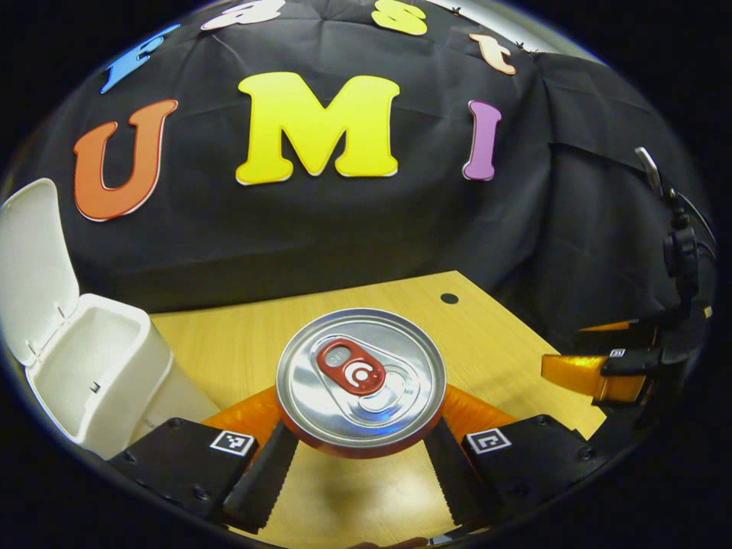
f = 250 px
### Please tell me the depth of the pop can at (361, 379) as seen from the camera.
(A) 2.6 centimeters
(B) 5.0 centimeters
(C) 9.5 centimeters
C

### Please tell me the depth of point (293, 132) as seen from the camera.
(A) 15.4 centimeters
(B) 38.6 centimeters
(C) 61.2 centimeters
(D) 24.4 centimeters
B

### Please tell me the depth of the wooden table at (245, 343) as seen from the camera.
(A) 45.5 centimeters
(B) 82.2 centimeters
A

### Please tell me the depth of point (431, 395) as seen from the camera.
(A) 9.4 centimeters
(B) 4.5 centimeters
A

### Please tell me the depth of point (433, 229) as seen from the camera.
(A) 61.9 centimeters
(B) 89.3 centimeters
A

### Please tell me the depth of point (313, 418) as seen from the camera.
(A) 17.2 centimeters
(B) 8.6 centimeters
B

